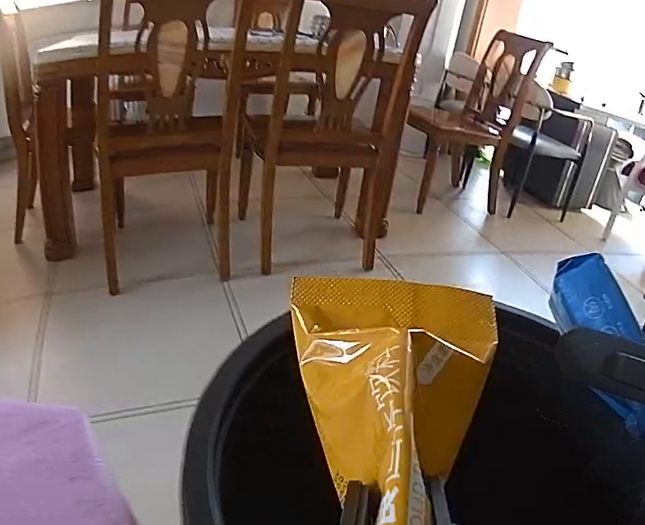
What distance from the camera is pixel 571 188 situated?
2.92 metres

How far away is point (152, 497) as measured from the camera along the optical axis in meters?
0.97

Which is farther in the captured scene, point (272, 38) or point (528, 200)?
point (528, 200)

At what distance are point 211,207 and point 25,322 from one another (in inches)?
36.58

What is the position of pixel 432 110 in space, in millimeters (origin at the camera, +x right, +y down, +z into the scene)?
(592, -881, 2753)

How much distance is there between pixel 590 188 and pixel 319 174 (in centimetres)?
177.2

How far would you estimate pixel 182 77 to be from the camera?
1.39 metres

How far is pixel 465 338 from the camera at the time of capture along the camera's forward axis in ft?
0.42

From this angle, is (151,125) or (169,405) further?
(151,125)

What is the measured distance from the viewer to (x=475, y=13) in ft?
10.82

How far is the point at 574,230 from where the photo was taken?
2.76m

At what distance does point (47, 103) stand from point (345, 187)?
1.34 m

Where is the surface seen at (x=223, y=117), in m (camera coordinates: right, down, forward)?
(-0.312, -0.460, 1.524)

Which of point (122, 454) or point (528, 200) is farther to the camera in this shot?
point (528, 200)

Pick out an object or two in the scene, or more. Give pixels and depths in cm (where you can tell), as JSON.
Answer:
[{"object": "black bin", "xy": [570, 482]}, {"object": "yellow fiber sachet", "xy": [399, 400], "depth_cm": 10.1}]

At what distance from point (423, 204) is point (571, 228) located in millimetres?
1012

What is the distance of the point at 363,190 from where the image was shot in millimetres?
2113

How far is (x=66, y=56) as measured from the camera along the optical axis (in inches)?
56.03
